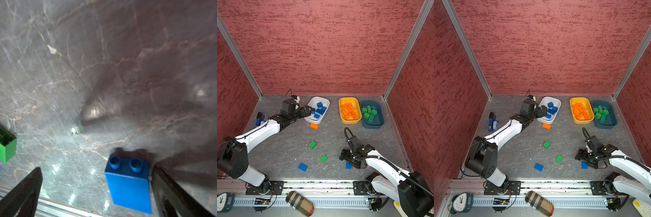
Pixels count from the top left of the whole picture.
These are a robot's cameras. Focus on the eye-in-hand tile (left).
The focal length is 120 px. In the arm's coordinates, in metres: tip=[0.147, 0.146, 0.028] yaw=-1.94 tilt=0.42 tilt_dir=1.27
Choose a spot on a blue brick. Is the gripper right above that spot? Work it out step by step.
Blue brick: at (128, 186)
Where the gripper would land: (102, 155)
Offset right in the picture ≈ 0.026 m
Offset up in the picture ≈ -0.007 m
Picture right, in the arm's axes = (cos(yaw), sin(yaw)) = (cos(-1.94), sin(-1.94)) = (-0.361, -0.933)
Picture up, in the arm's axes = (-sin(yaw), cos(yaw)) = (0.933, -0.361)
Move = offset right * picture right + offset up * picture up = 0.026 * (-0.361, -0.933) + (-0.007) * (0.933, -0.361) = (-0.016, -0.022) m
New position = tip + move = (0.147, 0.146) + (-0.016, -0.022) = (0.131, 0.124) m
Distance to move = sqrt((-0.016)^2 + (-0.022)^2) = 0.027 m
Lined up (within 0.02 m)? 0.027 >= 0.02, so no
